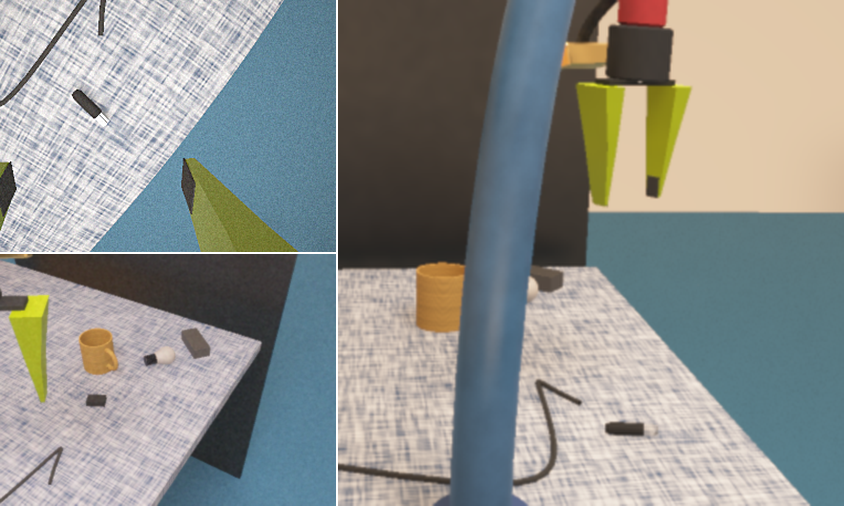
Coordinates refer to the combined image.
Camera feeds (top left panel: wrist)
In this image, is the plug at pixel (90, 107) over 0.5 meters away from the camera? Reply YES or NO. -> NO.
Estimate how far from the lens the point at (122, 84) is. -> 0.378 meters.
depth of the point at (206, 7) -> 0.358 meters.
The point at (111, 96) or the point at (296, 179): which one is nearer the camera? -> The point at (111, 96).
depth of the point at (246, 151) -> 1.367 meters.
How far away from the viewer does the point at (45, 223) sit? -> 0.439 meters.
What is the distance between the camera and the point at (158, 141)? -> 0.414 meters.
